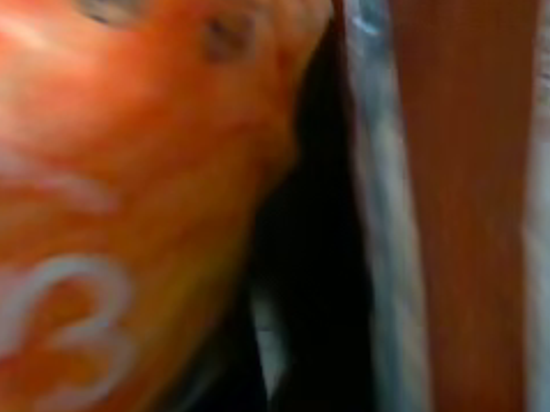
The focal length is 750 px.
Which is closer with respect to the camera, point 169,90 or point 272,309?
point 169,90

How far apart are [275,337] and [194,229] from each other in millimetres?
33

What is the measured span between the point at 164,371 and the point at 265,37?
0.03 meters

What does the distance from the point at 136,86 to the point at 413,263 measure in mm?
29

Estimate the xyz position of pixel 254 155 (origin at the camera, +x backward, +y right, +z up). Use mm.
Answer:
(-70, -2, 5)

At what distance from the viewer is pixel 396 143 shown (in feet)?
0.22

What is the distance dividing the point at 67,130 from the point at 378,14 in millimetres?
27

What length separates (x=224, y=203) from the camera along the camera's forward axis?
0.07 m

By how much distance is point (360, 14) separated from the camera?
6.5 cm

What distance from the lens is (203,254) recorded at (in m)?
0.07

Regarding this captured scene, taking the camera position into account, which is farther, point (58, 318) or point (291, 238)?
point (291, 238)

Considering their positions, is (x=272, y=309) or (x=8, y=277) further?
(x=272, y=309)

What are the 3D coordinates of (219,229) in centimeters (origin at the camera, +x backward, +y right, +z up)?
(-7.1, -0.5, -0.2)

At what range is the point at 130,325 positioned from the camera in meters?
0.07

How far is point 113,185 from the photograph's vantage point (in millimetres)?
64

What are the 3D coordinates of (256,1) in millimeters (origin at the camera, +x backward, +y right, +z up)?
(-65, -1, 18)

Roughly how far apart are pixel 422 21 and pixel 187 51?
0.02 m

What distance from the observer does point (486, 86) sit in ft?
0.21

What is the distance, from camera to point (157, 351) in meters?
0.07

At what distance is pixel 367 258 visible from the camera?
7.1cm
